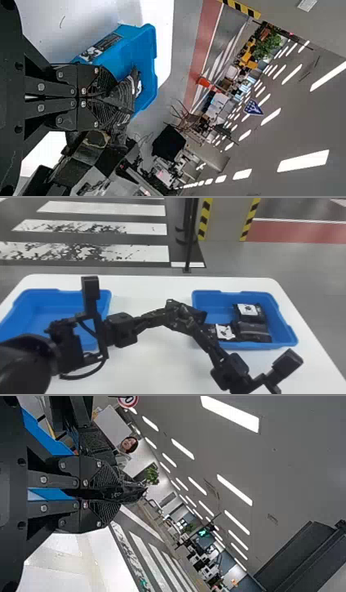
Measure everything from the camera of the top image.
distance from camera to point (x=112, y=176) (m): 2.34
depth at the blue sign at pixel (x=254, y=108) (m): 4.49
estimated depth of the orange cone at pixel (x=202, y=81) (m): 5.01
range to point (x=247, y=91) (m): 9.69
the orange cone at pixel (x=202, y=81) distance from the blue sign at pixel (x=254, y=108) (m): 1.51
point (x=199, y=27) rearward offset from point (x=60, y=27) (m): 2.77
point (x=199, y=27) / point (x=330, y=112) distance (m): 2.86
